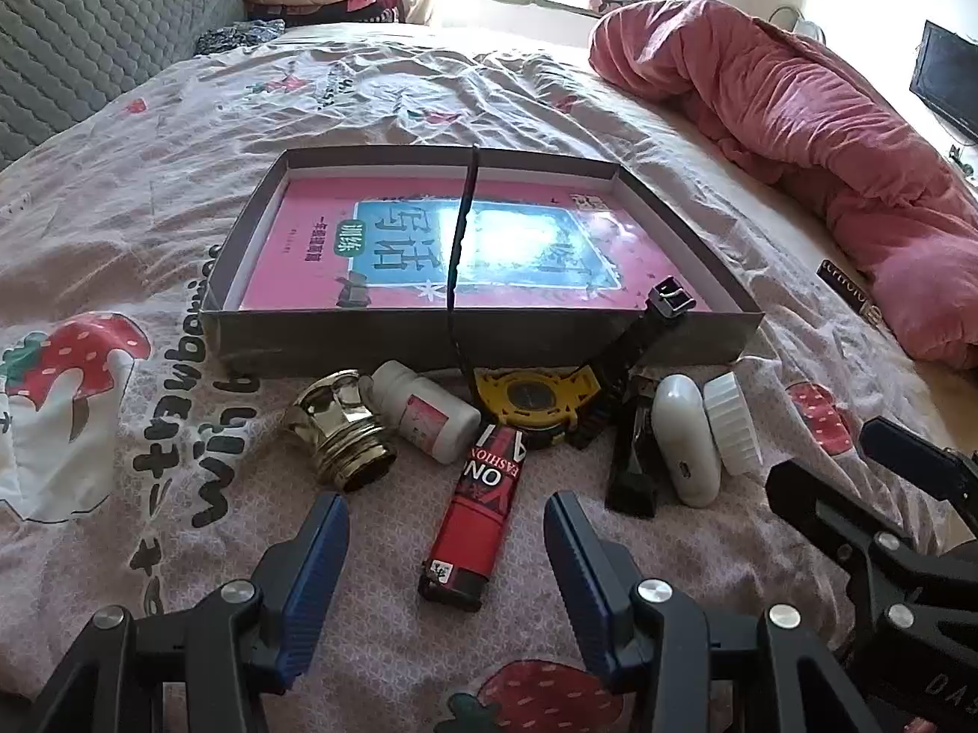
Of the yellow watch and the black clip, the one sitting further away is the yellow watch.
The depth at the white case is 6.9 inches.
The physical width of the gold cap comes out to 1.1 inches.
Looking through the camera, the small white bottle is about 7.3 inches away.
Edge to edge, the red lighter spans 0.9 inches.
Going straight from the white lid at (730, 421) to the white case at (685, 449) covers 1.2 inches.
